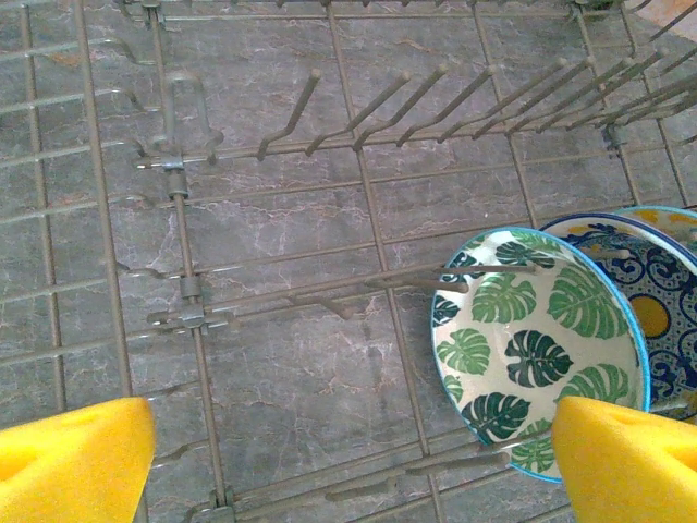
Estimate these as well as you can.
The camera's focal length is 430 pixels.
To touch the dish rack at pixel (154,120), the robot must shift its gripper thirteen centimetres to the left, three centimetres up and twenty-two centimetres forward.
The leaf-patterned bowl at pixel (528,340) sits nineteen centimetres from the gripper's fingertips.
